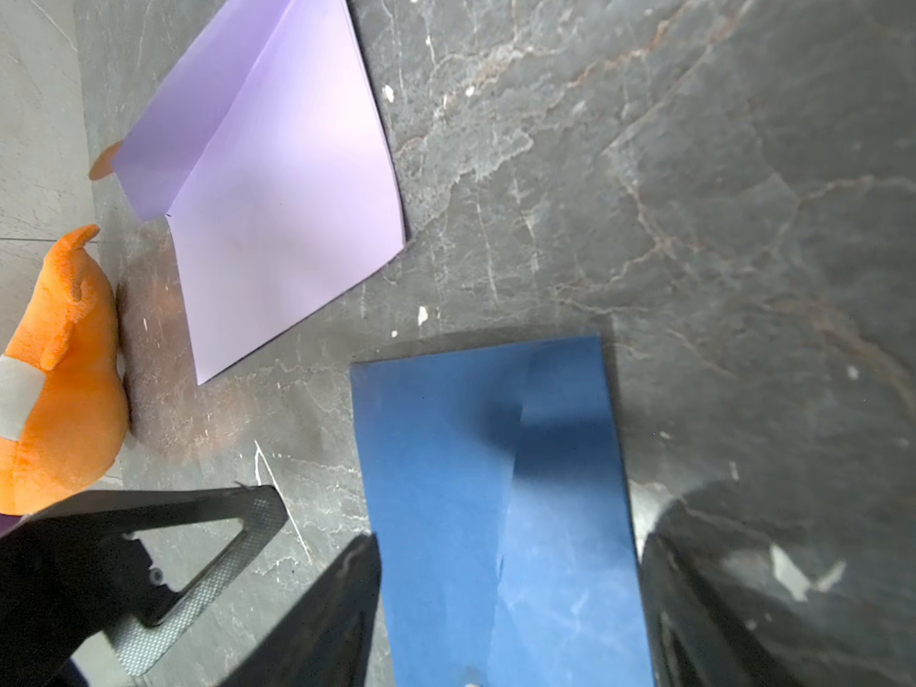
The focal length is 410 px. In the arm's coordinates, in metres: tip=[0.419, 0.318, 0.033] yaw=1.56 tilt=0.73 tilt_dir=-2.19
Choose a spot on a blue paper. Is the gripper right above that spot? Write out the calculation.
Blue paper: pixel (486, 431)
Spot straight below the gripper: (557, 520)
Gap right in the image ≈ -0.025 m
Gap up in the image ≈ 0.018 m
Image right, in the arm's axes = (cos(yaw), sin(yaw)) = (cos(1.56), sin(1.56)) = (0.011, 1.000)
Image up, in the arm's axes = (-sin(yaw), cos(yaw)) = (-1.000, 0.011)
Move = gap right × image right + gap up × image up = -0.025 × (0.011, 1.000) + 0.018 × (-1.000, 0.011) = (-0.018, -0.025) m
Goal = tip + move = (0.419, 0.318) + (-0.018, -0.025) = (0.401, 0.293) m
Distance to move = √((-0.018)² + (-0.025)²) = 0.031 m
Lined up (within 0.02 m)? 0.031 ≥ 0.02, so no
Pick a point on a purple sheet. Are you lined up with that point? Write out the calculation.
Purple sheet: pixel (252, 151)
Spot straight below the gripper: (557, 520)
Gap right in the image ≈ -0.163 m
Gap up in the image ≈ 0.114 m
Image right, in the arm's axes = (cos(yaw), sin(yaw)) = (cos(1.56), sin(1.56)) = (0.011, 1.000)
Image up, in the arm's axes = (-sin(yaw), cos(yaw)) = (-1.000, 0.011)
Move = gap right × image right + gap up × image up = -0.163 × (0.011, 1.000) + 0.114 × (-1.000, 0.011) = (-0.116, -0.162) m
Goal = tip + move = (0.419, 0.318) + (-0.116, -0.162) = (0.303, 0.156) m
Distance to move = √((-0.116)² + (-0.162)²) = 0.199 m
Lined up (within 0.02 m)? 0.199 ≥ 0.02, so no
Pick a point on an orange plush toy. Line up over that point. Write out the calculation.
Orange plush toy: pixel (42, 434)
Spot straight below the gripper: (557, 520)
Gap right in the image ≈ -0.418 m
Gap up in the image ≈ -0.052 m (measured in the arm's xy plane; from this camera angle, the point appears above the landing spot)
Image right, in the arm's axes = (cos(yaw), sin(yaw)) = (cos(1.56), sin(1.56)) = (0.011, 1.000)
Image up, in the arm's axes = (-sin(yaw), cos(yaw)) = (-1.000, 0.011)
Move = gap right × image right + gap up × image up = -0.418 × (0.011, 1.000) + (-0.052) × (-1.000, 0.011) = (0.047, -0.419) m
Goal = tip + move = (0.419, 0.318) + (0.047, -0.419) = (0.466, -0.101) m
Distance to move = √(0.047² + (-0.419)²) = 0.422 m
Lined up before the move (within 0.02 m)? 0.422 ≥ 0.02, so no
